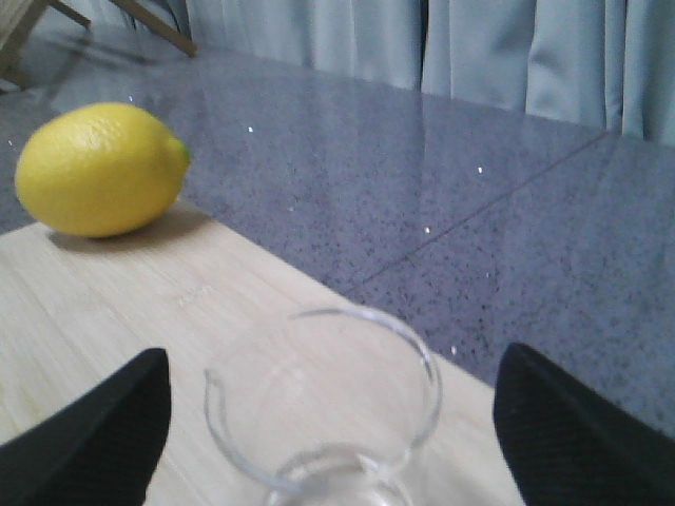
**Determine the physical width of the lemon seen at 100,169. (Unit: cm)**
About 7.6 cm.

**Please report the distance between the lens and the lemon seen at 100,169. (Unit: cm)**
About 24.3 cm.

